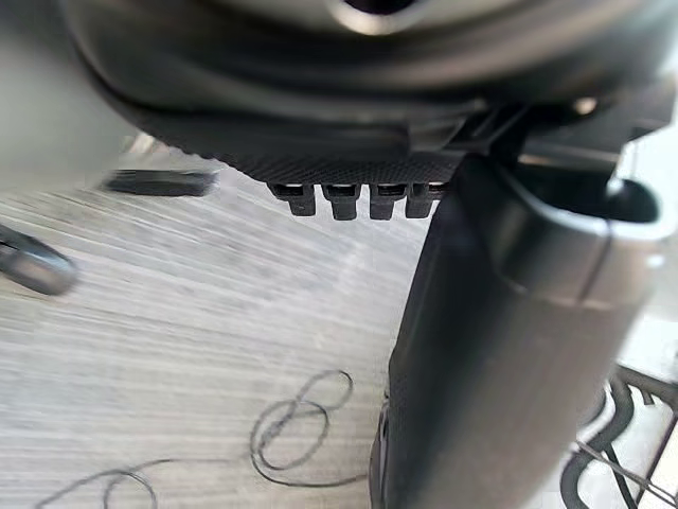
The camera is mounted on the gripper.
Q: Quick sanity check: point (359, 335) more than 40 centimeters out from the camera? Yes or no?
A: Yes
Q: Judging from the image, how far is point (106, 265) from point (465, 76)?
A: ~67.1 centimeters
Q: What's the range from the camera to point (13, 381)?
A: ~50.8 centimeters
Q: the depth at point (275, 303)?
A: ~72.8 centimeters
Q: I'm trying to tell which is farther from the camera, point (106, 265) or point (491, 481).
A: Point (106, 265)
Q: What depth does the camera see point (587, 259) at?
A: ~4.4 centimeters
